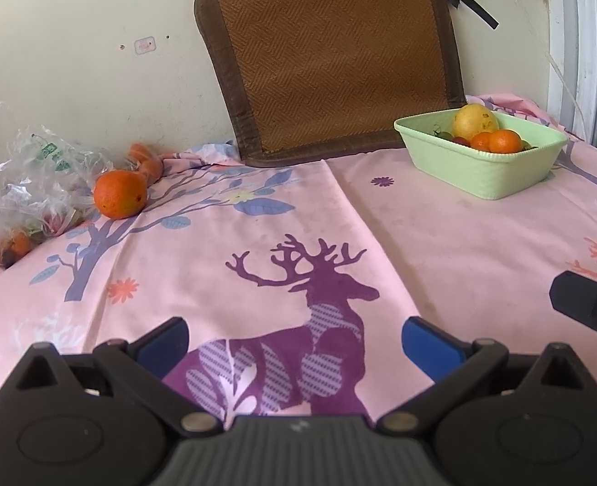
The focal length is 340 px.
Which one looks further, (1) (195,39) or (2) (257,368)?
(1) (195,39)

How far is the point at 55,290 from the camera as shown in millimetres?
285

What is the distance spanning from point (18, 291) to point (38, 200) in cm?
15.7

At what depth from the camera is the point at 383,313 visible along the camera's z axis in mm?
212

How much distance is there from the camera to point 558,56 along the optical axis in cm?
45.7

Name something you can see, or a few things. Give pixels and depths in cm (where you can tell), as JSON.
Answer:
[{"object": "carrot", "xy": [145, 155], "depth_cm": 50.2}, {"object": "light green basket", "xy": [485, 167], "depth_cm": 27.6}, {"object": "brown woven mat", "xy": [332, 49], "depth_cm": 45.9}, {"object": "loose orange", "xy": [119, 194], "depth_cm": 37.1}, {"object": "clear plastic bag", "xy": [18, 196]}, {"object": "yellow fruit", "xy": [475, 121], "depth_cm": 37.0}]

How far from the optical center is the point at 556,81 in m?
0.49

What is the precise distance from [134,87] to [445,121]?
479 millimetres

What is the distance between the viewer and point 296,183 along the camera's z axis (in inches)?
15.61

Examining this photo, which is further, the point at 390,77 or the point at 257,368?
the point at 390,77

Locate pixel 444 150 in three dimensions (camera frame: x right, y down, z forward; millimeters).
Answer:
(147, -93, 311)

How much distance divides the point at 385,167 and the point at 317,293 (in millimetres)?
226

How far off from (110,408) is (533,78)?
0.78m

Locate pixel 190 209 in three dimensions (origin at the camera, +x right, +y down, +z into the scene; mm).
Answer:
(-126, -39, 382)

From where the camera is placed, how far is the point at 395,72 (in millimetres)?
479

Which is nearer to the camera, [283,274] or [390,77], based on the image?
[283,274]

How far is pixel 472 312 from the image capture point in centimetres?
19.8

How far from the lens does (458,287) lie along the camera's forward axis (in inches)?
8.57
